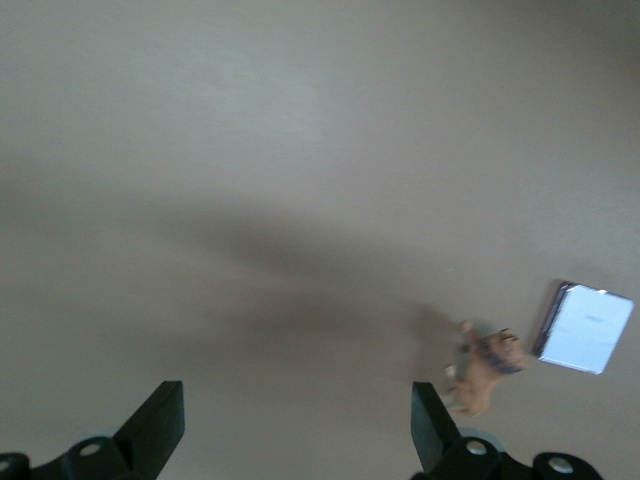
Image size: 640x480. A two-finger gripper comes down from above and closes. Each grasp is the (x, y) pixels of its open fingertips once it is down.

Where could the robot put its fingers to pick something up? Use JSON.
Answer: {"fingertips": [[444, 372], [511, 378]]}

